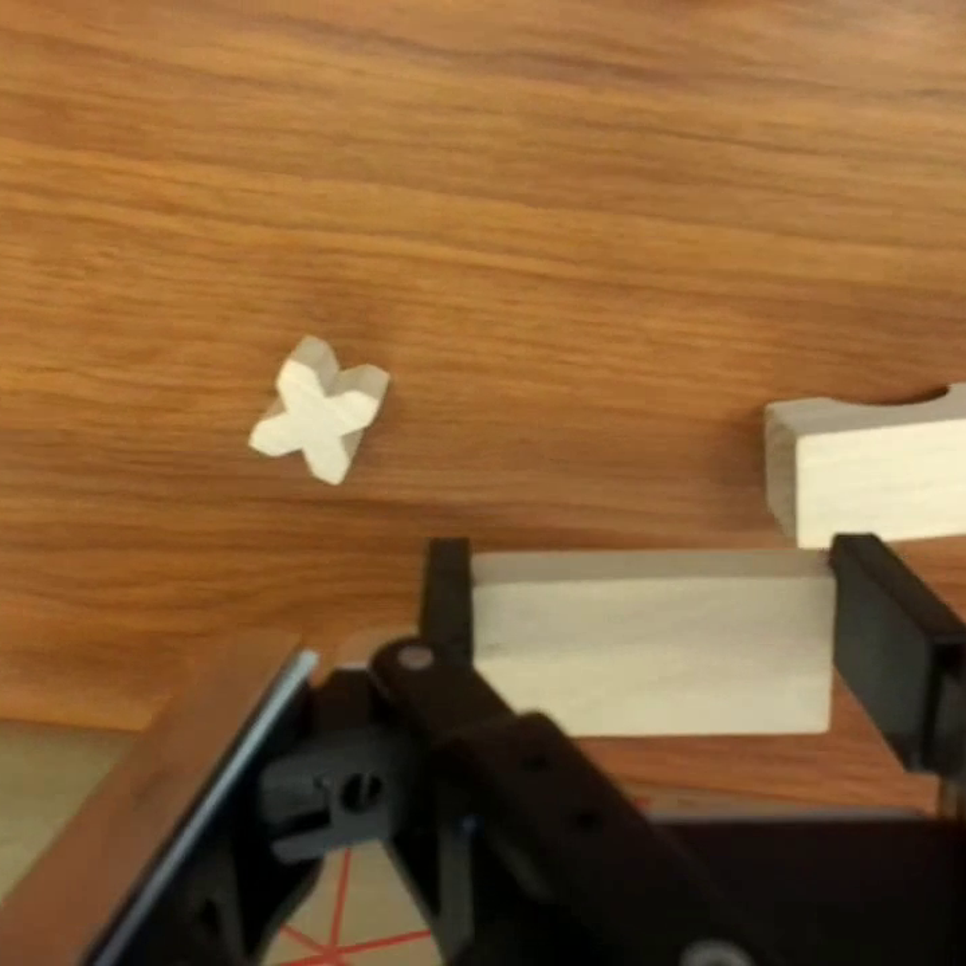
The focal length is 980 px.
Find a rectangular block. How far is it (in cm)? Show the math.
Pixel: (939, 467)
Opposite edges: (912, 405), (924, 537)
Span in pixels = √((924 − 912)² + (537 − 405)²) = 133 px
Actual span ≈ 3.1 cm
Distance = focal length × actual span / span in pixels = 980 × 3.1 / 133 = 22.8 cm
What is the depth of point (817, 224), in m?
0.244
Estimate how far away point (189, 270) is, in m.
0.251
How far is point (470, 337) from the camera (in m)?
0.256
